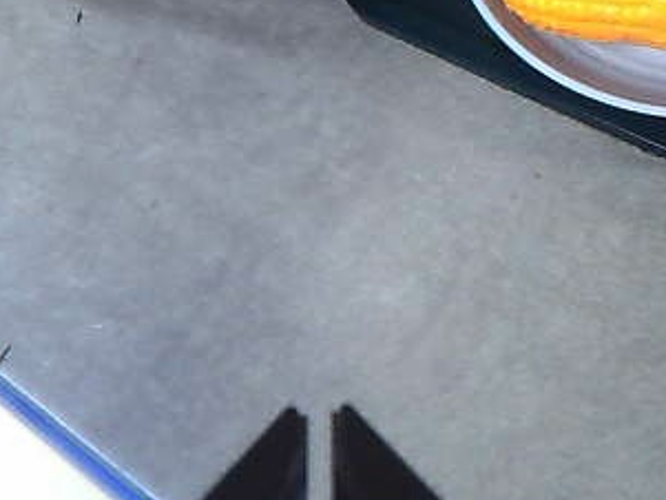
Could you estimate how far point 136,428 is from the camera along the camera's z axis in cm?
39.4

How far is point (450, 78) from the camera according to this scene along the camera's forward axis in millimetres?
382

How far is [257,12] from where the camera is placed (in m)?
0.424

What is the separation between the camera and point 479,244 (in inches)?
14.20

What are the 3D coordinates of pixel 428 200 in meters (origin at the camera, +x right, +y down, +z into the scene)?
(0.036, -0.019, 0.372)

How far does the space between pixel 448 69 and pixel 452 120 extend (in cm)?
2.2

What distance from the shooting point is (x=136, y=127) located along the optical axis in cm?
43.2

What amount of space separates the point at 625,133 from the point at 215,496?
0.921ft

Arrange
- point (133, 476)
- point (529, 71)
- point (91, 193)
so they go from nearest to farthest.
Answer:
point (529, 71)
point (133, 476)
point (91, 193)

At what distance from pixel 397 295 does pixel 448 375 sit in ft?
0.114

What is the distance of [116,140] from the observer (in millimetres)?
434

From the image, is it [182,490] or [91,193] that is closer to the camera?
[182,490]

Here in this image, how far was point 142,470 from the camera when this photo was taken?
0.388 metres

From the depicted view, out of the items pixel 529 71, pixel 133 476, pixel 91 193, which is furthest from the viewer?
pixel 91 193

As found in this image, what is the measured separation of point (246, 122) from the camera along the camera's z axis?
1.350 ft

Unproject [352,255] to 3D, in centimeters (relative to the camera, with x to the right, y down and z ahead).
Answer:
(0.8, 0.2, 37.7)

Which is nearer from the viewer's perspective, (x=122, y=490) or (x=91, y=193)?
(x=122, y=490)

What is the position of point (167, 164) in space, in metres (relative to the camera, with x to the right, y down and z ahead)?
(-0.071, -0.036, 0.421)

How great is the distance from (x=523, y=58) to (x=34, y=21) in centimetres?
24.9

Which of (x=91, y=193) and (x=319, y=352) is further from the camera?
(x=91, y=193)

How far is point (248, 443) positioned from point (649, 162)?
17.6cm

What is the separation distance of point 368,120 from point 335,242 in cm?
5.0

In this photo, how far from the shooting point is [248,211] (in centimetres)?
40.0
